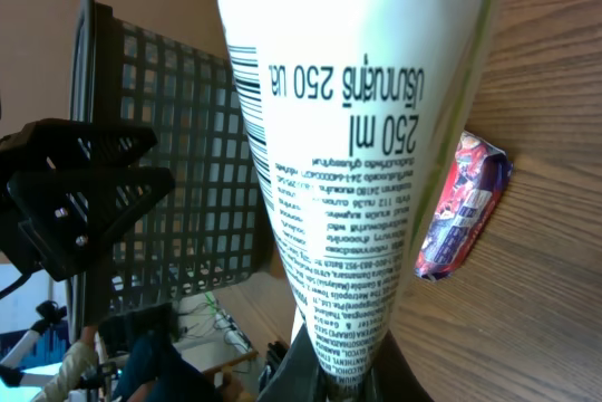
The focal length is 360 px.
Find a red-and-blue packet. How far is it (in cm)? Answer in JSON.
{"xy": [479, 171], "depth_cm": 27.9}
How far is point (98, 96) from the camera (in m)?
0.381
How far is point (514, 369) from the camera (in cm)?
30.7
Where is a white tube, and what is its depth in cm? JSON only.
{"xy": [356, 70], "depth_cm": 4.9}
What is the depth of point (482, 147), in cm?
28.2
